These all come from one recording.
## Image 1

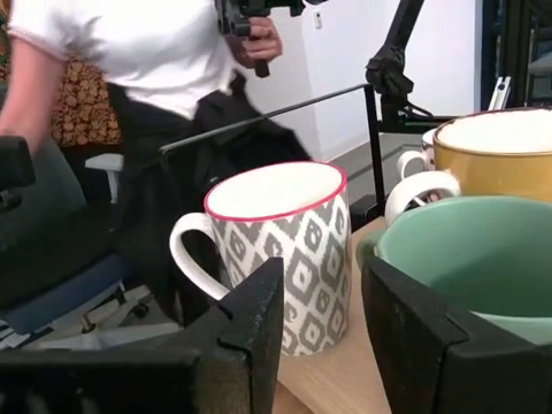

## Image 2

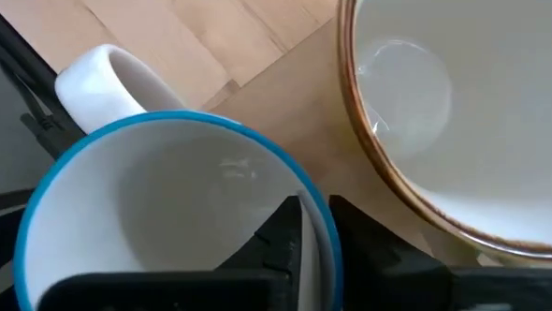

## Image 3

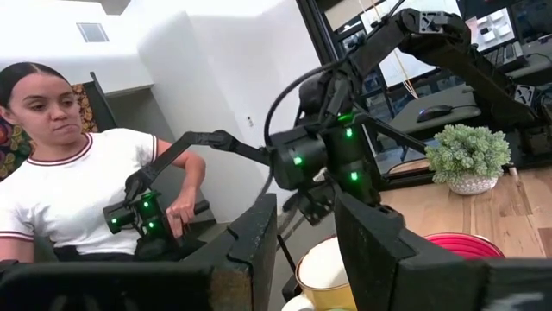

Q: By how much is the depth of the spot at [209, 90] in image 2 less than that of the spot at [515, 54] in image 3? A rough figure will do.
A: 0.65m
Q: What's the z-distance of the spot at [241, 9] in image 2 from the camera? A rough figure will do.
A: 0.22m
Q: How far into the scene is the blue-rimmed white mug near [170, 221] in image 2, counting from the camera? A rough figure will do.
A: 0.13m
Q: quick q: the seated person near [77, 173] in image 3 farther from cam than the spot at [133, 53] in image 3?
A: No
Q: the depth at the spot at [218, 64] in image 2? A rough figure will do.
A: 0.23m
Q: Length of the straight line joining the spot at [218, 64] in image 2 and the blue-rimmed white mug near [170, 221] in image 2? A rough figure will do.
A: 0.14m
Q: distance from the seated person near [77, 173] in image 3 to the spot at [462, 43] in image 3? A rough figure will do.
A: 0.91m
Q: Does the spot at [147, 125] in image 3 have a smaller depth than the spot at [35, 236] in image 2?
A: No
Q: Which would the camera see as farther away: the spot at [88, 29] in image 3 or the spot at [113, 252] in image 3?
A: The spot at [88, 29] in image 3
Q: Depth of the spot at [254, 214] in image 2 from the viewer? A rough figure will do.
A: 0.13m
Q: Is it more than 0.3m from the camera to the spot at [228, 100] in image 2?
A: No
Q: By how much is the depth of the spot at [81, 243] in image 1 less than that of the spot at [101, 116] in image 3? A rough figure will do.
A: 0.30m
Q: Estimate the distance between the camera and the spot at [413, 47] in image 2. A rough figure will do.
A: 0.17m
